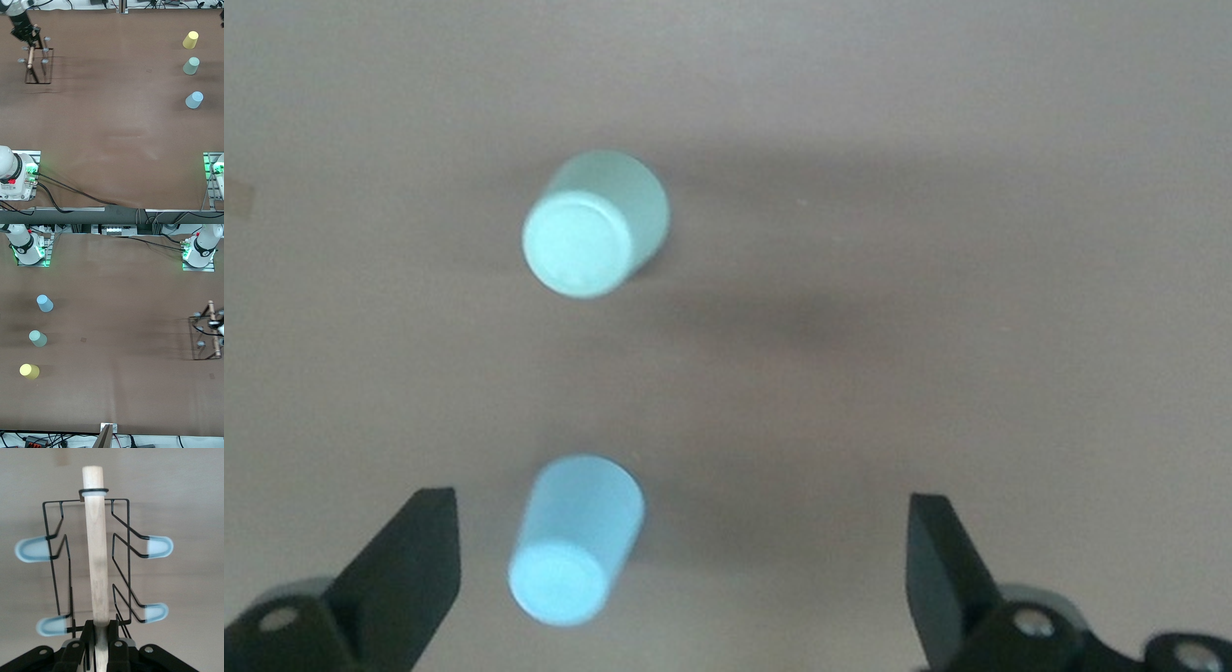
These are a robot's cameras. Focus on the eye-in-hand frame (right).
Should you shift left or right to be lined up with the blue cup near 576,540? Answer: Left, as far as I can tell.
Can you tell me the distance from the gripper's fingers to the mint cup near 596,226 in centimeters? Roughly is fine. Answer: Roughly 24 cm.
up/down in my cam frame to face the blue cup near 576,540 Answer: Camera frame says down.
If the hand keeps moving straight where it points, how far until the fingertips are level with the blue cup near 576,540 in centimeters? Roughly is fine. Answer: The blue cup near 576,540 is 26 cm ahead.
